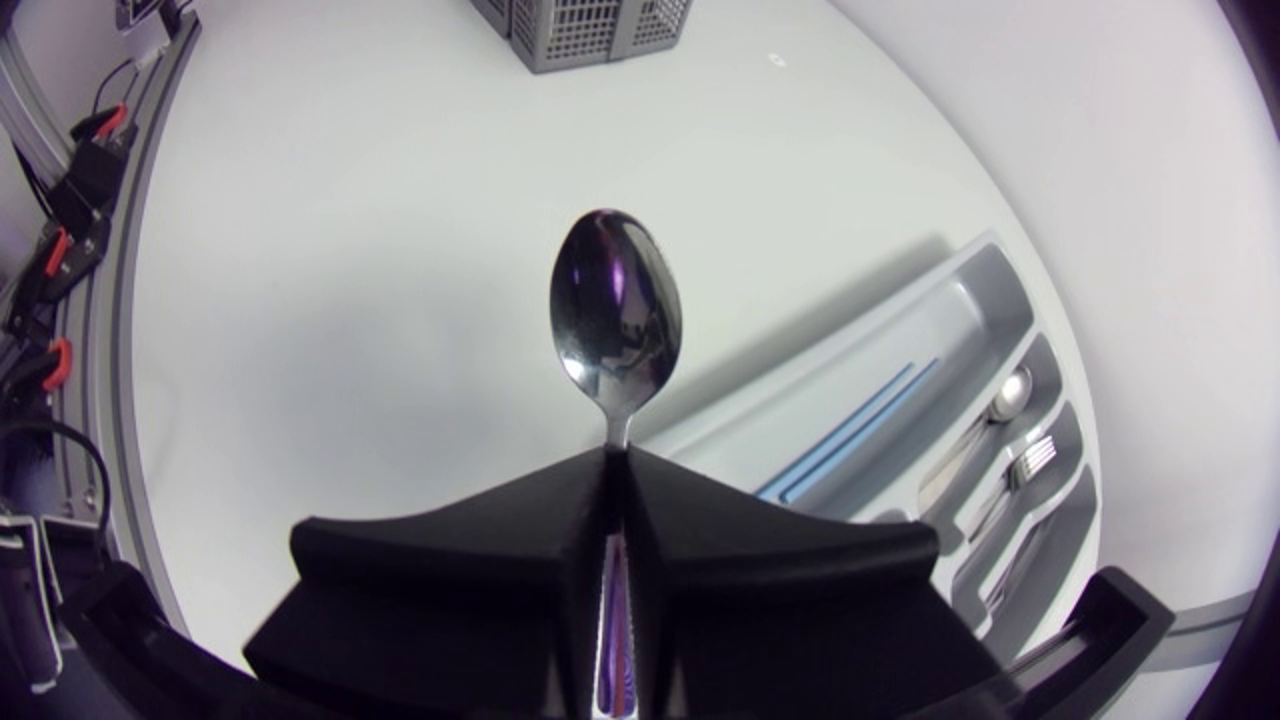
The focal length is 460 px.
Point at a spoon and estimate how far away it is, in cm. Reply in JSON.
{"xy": [621, 279], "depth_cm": 9.4}
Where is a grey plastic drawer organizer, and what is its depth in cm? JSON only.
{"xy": [855, 427], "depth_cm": 24.7}
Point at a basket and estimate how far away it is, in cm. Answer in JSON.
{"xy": [571, 33], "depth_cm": 28.6}
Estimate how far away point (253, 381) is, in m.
0.192
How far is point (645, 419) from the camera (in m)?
0.230
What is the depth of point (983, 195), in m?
0.395
